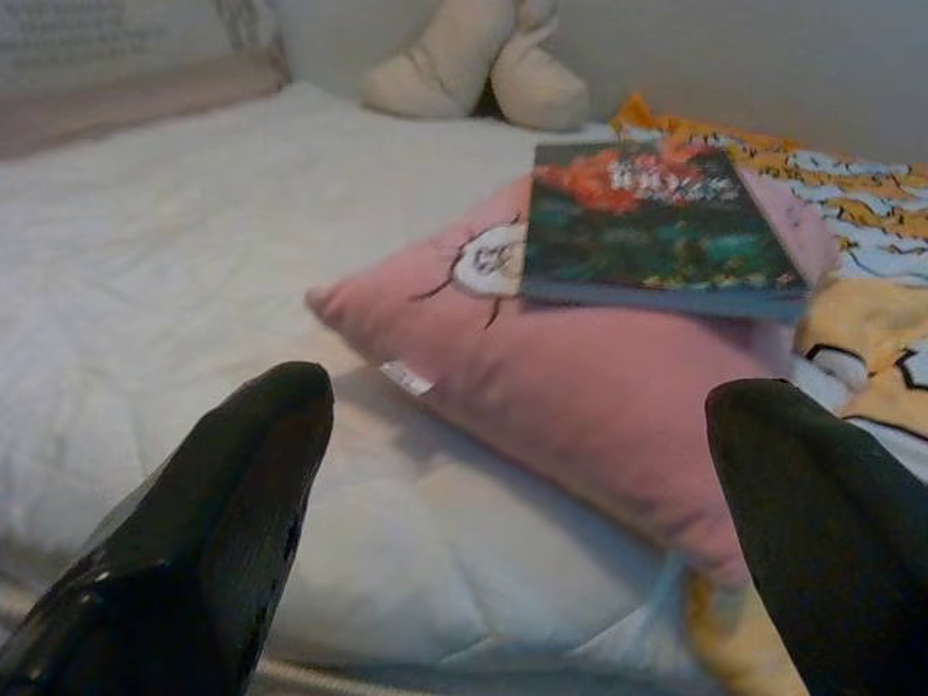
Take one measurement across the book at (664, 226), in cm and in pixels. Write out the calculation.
Real size ≈ 14.6 cm
Edge pixels: (529, 215), (783, 236)
Size in the image = sqrt((783 - 529)^2 + (236 - 215)^2) = 255 px
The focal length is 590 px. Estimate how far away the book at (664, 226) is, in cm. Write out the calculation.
Distance from the camera = focal length * real size / size in the image = 590 * 14.6 / 255 = 33.8 cm
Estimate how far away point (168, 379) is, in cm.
40.0
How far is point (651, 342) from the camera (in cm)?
29.6
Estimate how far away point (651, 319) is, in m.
0.30
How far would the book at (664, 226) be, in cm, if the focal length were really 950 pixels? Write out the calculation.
Distance from the camera = focal length * real size / size in the image = 950 * 14.6 / 255 = 54.4 cm
